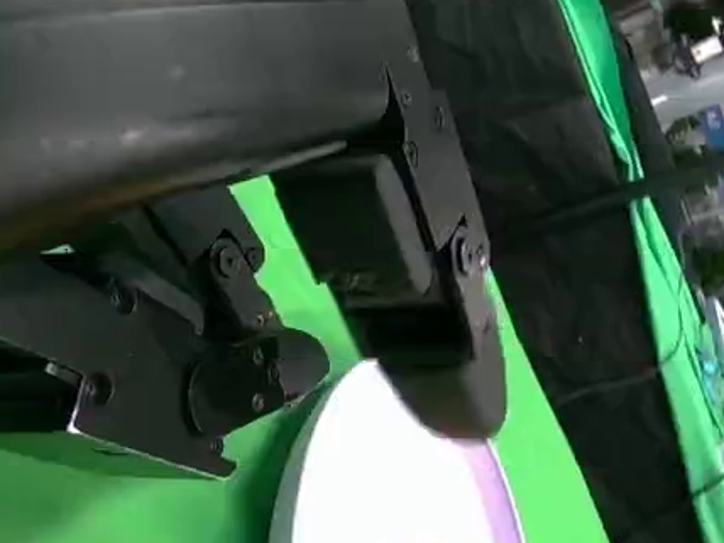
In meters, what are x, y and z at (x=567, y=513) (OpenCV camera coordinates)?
(0.155, 0.184, 0.487)

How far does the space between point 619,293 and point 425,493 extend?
0.607 meters

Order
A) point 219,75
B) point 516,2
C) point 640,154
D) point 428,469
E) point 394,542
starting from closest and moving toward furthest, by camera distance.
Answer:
point 219,75
point 394,542
point 428,469
point 516,2
point 640,154

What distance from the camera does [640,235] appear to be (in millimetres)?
801

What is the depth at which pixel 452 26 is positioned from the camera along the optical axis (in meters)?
0.820

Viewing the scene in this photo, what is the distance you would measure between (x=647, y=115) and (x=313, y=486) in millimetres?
1002

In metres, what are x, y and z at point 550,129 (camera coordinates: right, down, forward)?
(0.229, -0.172, 0.804)

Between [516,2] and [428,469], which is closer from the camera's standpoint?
[428,469]

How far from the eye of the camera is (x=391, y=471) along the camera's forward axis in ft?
0.933

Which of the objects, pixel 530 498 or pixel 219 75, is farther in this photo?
pixel 530 498

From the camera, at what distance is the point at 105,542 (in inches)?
6.51

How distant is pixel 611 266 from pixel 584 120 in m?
0.183

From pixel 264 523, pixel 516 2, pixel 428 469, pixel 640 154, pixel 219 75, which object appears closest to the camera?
pixel 219 75

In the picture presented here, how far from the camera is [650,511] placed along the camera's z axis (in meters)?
0.874

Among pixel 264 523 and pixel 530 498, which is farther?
pixel 530 498

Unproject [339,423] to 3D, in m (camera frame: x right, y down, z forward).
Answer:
(-0.009, 0.060, 0.258)

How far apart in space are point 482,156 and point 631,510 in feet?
1.728

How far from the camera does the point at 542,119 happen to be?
2.643ft

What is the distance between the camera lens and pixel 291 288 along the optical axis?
276mm

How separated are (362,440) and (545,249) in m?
0.628

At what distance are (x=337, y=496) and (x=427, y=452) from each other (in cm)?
8.0

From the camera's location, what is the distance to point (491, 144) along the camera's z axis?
83.3cm

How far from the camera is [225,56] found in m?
0.071
